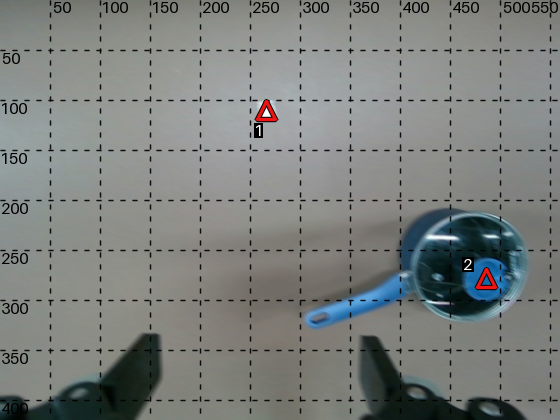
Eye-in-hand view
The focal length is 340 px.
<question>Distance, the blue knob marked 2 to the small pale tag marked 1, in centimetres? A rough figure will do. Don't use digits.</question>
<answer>forty-one centimetres</answer>
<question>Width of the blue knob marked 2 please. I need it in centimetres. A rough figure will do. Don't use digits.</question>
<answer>six centimetres</answer>
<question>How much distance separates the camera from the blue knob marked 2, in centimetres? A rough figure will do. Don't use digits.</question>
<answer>forty-six centimetres</answer>
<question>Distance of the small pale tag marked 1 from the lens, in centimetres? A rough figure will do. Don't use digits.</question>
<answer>fifty-six centimetres</answer>
